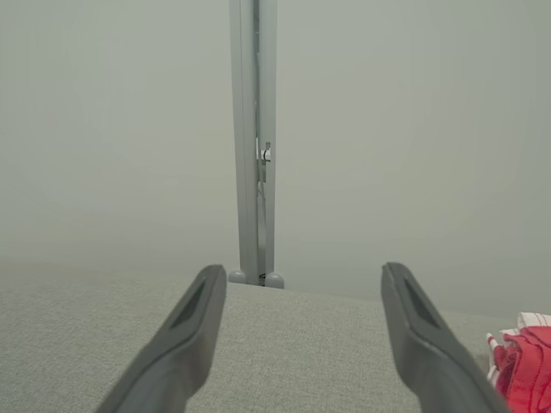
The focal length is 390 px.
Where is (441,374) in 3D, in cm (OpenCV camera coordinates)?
(3.1, 3.2, 7.0)

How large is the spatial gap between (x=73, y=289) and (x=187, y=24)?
1.466 feet

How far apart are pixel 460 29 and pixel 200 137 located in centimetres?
45.1

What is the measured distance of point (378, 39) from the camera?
57.1 centimetres

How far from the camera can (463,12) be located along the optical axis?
525 millimetres

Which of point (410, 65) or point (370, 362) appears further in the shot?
point (410, 65)

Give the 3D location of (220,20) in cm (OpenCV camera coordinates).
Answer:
(-8.9, -30.1, 62.7)

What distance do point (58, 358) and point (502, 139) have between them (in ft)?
2.020

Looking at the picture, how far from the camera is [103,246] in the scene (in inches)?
33.24

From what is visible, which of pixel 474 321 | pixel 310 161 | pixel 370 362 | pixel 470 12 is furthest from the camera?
pixel 310 161

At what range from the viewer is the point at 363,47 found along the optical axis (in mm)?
581

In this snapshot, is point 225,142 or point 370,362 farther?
point 225,142

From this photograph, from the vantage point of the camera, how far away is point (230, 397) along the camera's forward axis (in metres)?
0.284

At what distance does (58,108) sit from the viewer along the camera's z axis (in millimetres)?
757

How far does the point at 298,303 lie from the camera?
416 mm

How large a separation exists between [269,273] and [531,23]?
23.16 inches

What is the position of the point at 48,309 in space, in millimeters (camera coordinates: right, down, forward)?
(-236, 108, 409)

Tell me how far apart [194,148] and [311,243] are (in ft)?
0.904

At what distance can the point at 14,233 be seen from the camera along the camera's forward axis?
0.904 m

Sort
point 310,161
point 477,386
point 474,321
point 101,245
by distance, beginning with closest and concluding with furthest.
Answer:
point 477,386 → point 474,321 → point 310,161 → point 101,245

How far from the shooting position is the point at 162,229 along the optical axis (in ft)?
2.583

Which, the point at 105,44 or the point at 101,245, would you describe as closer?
the point at 105,44

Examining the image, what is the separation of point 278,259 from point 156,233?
25.6cm
